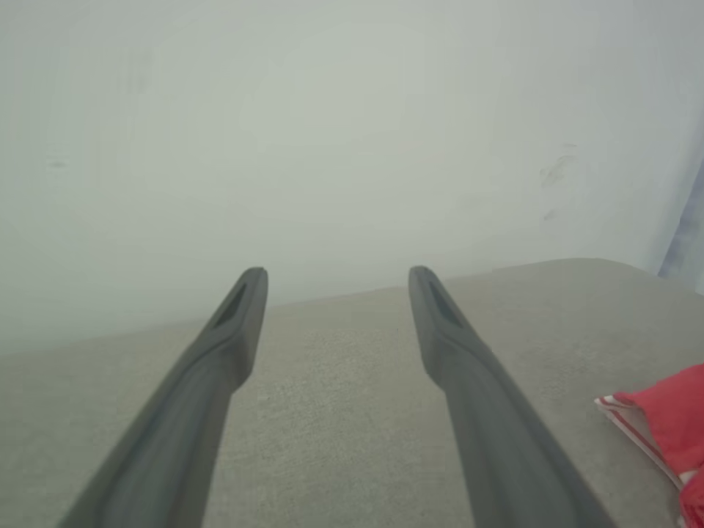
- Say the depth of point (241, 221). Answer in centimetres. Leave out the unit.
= 53.2
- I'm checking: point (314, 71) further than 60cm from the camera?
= no
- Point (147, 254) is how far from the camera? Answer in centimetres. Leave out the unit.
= 50.2
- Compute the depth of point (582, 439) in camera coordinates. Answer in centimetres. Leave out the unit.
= 26.0
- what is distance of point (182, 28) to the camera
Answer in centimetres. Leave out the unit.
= 41.7
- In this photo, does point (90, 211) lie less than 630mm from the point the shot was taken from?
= yes
